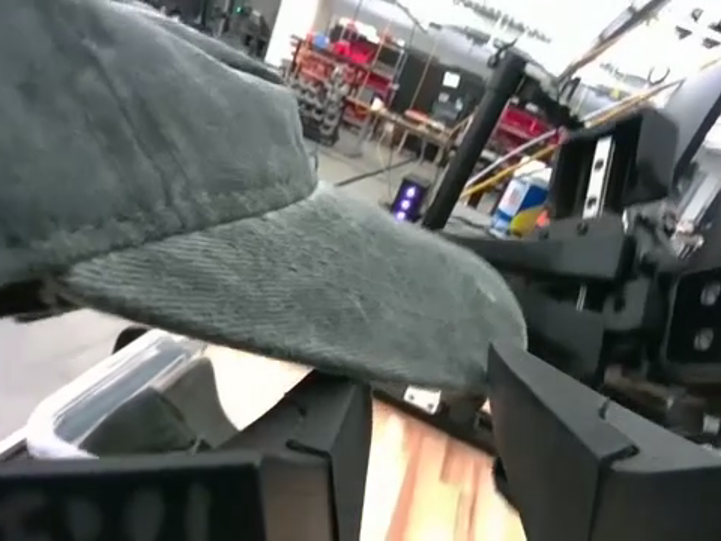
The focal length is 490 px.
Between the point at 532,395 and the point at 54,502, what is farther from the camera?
the point at 532,395

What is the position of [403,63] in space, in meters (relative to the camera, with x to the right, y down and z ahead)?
(0.409, -1.948, 4.573)

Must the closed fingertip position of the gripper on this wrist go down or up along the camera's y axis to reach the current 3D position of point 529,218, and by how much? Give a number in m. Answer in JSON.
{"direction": "up", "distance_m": 0.161}

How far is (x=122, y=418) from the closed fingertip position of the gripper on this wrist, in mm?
345

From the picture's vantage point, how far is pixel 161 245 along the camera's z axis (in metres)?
0.079

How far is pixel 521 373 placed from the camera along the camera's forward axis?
8.4cm

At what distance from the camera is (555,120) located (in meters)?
1.059

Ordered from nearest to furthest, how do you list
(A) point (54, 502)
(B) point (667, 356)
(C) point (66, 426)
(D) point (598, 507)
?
(A) point (54, 502), (D) point (598, 507), (B) point (667, 356), (C) point (66, 426)

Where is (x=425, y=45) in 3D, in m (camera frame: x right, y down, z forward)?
(0.614, -2.095, 4.507)

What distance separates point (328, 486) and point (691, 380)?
183mm

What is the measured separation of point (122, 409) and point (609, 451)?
395mm

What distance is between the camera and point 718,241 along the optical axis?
240 millimetres

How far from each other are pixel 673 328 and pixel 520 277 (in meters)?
0.067

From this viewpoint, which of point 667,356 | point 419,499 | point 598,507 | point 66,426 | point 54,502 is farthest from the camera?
point 419,499

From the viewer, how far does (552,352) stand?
0.677ft

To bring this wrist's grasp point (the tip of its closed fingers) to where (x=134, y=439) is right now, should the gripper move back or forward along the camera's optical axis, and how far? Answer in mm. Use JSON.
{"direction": "forward", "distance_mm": 266}

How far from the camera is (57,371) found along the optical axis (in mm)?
1632

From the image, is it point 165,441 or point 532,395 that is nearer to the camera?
point 532,395

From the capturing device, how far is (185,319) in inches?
3.03

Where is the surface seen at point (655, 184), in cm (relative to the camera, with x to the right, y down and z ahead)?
(13.7, -4.0, 21.5)

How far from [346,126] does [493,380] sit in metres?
4.908

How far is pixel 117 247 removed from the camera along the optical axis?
7.5 cm

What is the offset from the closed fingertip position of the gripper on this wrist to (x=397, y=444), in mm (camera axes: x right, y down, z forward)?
(35, 224, 570)

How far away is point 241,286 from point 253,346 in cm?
1.0

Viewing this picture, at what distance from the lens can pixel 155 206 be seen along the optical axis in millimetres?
79

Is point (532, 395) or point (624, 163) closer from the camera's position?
point (532, 395)
